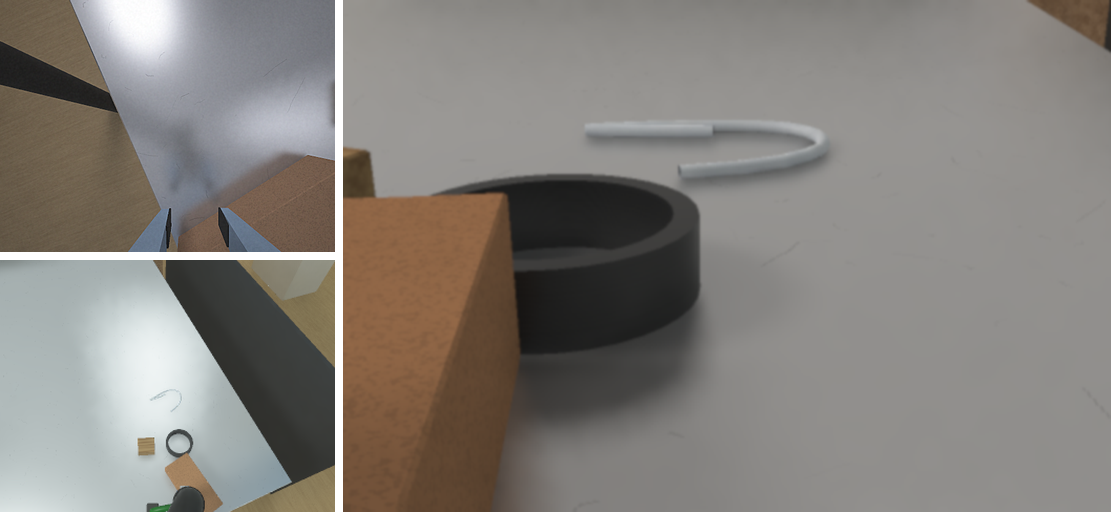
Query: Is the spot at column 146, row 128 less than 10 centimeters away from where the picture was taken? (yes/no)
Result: no
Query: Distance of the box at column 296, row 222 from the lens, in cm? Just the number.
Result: 11.5
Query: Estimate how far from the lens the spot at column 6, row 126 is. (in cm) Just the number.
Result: 106.6
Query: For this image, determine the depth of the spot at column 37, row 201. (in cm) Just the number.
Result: 103.0
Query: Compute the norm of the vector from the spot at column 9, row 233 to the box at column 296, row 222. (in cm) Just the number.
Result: 158.5
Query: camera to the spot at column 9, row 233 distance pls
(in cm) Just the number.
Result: 104.9
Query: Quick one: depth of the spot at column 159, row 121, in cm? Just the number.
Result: 18.0
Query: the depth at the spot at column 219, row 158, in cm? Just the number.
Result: 16.9
